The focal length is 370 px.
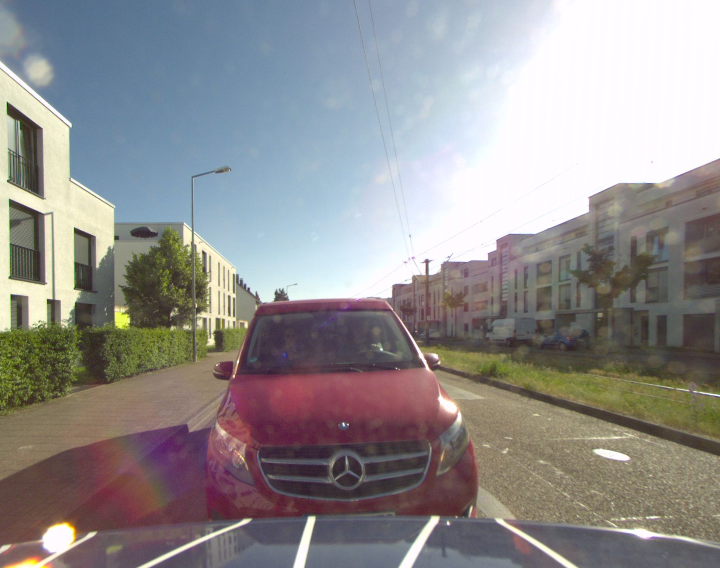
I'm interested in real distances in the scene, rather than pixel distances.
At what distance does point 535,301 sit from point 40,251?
144ft

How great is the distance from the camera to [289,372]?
12.9 ft

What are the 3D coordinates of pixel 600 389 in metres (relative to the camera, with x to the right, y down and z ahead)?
(5.67, 2.61, 9.41)

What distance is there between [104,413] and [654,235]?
3641 cm

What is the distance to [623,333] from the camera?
29.2 metres

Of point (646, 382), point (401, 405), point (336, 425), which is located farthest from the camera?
point (646, 382)

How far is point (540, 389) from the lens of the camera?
8.33 m

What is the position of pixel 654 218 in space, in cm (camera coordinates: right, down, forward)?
(2096, -442, 3078)

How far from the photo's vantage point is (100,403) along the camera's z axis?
6.85 meters

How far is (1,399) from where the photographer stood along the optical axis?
5.22 metres

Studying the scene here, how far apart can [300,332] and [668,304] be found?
33522mm

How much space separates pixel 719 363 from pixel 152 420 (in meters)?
23.7

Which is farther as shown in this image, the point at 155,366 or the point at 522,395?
the point at 155,366

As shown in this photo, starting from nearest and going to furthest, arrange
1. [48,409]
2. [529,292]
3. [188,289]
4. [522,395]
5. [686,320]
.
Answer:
1. [48,409]
2. [522,395]
3. [188,289]
4. [686,320]
5. [529,292]

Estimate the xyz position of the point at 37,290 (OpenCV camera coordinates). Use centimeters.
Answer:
(-1053, 14, 1066)

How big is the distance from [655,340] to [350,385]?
3425cm

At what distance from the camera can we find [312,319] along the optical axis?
145 inches

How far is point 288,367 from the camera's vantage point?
13.3 ft

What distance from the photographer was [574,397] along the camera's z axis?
24.2 ft

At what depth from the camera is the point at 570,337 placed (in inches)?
1053

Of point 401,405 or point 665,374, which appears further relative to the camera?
point 665,374

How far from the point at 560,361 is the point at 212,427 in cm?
1876
